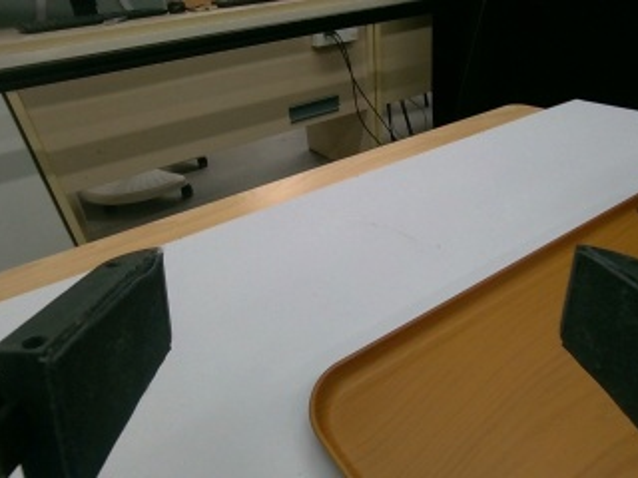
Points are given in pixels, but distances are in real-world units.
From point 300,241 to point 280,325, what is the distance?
0.338 feet

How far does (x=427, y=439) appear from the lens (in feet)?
0.674

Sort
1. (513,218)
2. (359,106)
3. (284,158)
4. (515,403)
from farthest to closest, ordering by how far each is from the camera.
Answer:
(284,158) → (359,106) → (513,218) → (515,403)

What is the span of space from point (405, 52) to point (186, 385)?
5.342 ft

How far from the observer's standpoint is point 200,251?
14.70 inches

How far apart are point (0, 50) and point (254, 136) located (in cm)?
71.6

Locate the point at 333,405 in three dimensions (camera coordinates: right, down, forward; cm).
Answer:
(0.8, 8.7, 22.5)

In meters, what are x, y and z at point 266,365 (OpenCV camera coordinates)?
(-0.031, 0.076, 0.258)

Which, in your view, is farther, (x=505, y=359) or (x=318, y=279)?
(x=318, y=279)

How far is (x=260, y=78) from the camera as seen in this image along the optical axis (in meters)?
1.393

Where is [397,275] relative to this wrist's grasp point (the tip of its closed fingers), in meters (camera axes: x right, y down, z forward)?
(0.048, 0.021, 0.207)

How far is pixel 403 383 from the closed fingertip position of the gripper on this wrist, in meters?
0.146

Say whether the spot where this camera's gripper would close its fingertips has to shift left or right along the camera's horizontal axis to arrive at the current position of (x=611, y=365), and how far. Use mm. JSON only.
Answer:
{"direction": "right", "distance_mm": 46}

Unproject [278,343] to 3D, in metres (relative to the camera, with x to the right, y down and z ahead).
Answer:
(-0.026, 0.066, 0.272)

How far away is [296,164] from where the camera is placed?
206.4 centimetres

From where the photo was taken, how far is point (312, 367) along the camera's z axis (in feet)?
0.828

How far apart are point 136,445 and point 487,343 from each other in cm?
19.9

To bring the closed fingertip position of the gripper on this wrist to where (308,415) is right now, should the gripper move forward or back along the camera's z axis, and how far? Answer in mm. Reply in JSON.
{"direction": "forward", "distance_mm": 114}

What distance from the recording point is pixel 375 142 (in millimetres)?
1744

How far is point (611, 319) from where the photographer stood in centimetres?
8.2

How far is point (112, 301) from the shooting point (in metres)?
0.073

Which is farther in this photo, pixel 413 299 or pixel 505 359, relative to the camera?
pixel 413 299

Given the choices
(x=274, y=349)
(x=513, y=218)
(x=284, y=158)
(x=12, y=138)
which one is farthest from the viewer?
(x=284, y=158)

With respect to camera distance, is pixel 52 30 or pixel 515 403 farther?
pixel 52 30

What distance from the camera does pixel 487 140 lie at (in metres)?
0.530

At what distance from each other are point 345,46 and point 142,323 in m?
1.572

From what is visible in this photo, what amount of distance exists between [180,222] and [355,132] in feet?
4.749
